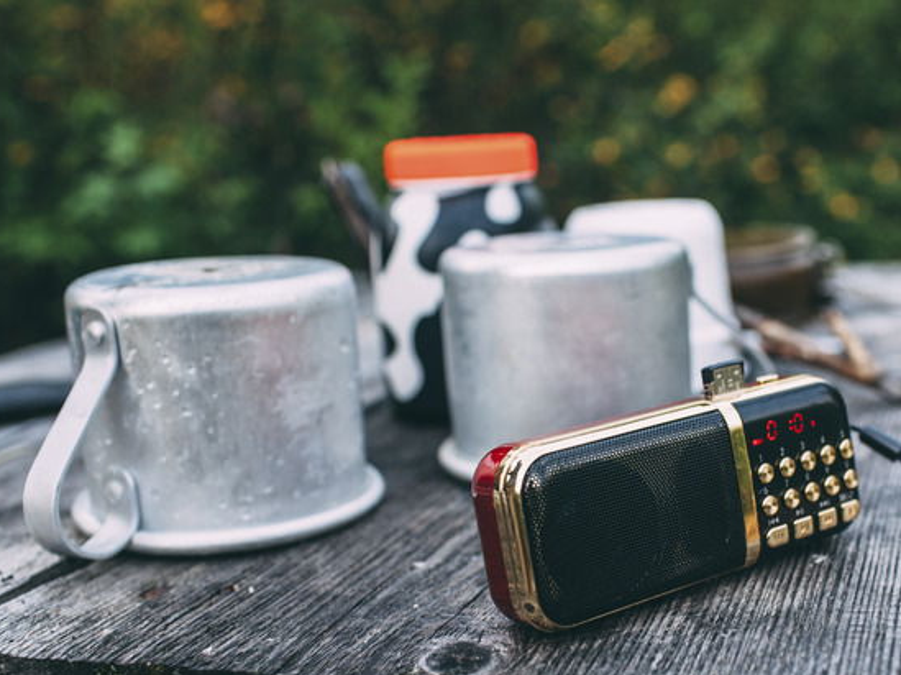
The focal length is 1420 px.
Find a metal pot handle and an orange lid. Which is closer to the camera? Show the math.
Metal pot handle: at (66, 450), depth ≈ 51.9 cm
Orange lid: at (460, 156), depth ≈ 68.5 cm
Compare the depths: 51.9 < 68.5
Closer: metal pot handle
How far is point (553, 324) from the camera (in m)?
0.58
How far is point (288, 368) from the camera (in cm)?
55.3
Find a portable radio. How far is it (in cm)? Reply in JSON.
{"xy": [662, 498], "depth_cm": 49.2}
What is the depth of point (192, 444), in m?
0.54
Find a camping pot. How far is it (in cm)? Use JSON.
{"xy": [207, 408], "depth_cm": 54.0}
